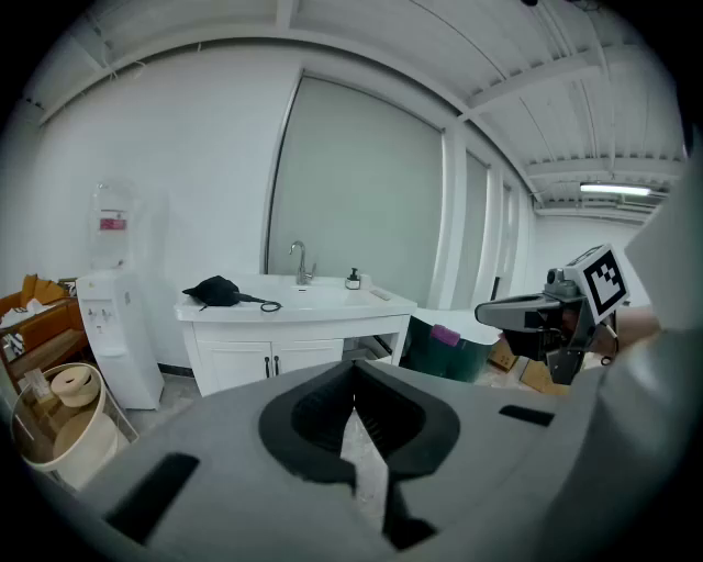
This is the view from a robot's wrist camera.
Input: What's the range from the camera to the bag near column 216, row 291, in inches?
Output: 20.2 in.
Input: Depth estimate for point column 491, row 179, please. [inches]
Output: 63.5 in.
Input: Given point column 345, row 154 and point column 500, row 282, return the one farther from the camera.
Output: Point column 500, row 282.
